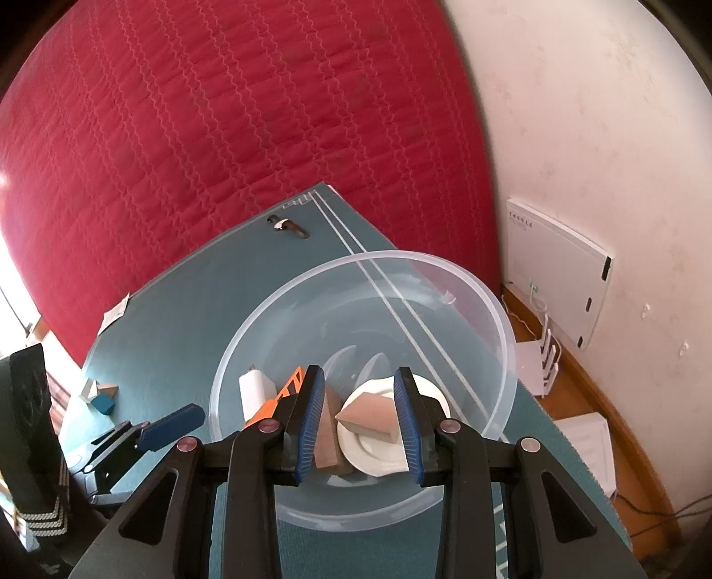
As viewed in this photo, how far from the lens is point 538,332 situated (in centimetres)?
84.8

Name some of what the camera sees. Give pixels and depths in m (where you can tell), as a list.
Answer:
- brown block (326,436): 0.146 m
- white charger (251,391): 0.186 m
- clear plastic bowl (503,321)
- white panel (556,262): 0.623 m
- wristwatch (287,226): 0.444 m
- white disc (361,450): 0.139 m

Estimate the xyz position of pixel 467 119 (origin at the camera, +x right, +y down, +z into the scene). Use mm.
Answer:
(313, -516, 608)

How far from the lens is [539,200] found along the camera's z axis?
60.0cm

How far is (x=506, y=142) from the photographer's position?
59.8cm

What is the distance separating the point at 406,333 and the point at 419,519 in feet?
0.464

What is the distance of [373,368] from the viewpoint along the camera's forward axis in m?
0.202

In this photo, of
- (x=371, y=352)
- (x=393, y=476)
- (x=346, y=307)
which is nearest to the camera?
(x=393, y=476)

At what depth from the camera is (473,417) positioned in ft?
0.493

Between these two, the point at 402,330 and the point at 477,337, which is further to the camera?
the point at 402,330

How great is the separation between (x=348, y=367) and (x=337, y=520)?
0.122 meters

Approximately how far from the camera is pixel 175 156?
1.608 ft

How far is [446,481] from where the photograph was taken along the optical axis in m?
0.064

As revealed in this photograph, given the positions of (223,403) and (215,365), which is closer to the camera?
(223,403)

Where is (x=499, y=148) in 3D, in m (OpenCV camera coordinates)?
(0.423, -0.455, 0.641)

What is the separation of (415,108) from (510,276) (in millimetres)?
669

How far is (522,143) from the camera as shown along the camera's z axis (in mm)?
542

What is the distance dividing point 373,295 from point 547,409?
81.4 cm
